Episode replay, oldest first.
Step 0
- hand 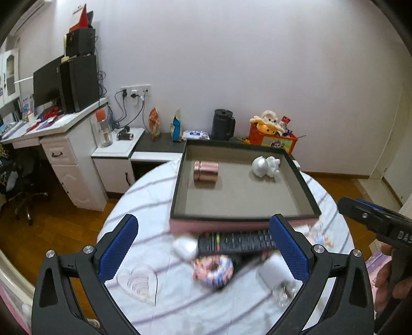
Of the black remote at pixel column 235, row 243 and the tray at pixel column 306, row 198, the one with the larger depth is the tray.
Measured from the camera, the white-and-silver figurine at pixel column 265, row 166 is 15 inches away.
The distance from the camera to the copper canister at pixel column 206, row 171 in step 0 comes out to 14 inches.
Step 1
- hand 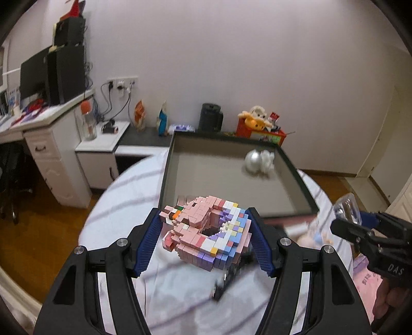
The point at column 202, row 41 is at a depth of 31 inches.
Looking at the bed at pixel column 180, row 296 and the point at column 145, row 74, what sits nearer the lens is the bed at pixel column 180, row 296.
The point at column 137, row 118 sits 39 inches from the camera.
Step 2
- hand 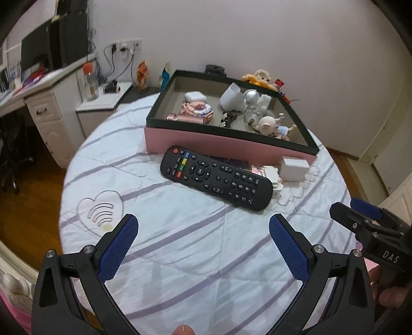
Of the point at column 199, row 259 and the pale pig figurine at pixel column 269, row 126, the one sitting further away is the pale pig figurine at pixel column 269, row 126.
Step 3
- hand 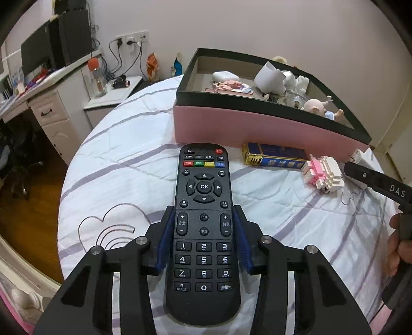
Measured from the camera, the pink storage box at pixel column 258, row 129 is 6 inches away.
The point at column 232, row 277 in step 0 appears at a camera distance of 8 inches.
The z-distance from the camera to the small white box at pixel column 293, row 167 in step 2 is 8 inches.
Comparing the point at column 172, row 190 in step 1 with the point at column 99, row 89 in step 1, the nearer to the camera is the point at column 172, row 190 in step 1.
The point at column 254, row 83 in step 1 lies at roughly 39 inches from the camera.
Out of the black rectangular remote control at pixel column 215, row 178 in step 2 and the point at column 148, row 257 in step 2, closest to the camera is the point at column 148, row 257 in step 2.
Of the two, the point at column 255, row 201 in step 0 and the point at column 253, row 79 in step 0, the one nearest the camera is the point at column 255, row 201 in step 0.
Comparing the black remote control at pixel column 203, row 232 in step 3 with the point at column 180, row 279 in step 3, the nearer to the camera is the point at column 180, row 279 in step 3.
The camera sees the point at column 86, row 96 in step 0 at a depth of 30 inches.
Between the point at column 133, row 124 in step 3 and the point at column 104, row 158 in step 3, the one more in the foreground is the point at column 104, row 158 in step 3.
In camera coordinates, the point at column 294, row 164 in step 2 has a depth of 8 inches.
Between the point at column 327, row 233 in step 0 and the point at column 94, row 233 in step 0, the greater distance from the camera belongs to the point at column 94, row 233 in step 0.
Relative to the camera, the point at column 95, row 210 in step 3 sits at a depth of 4 inches.
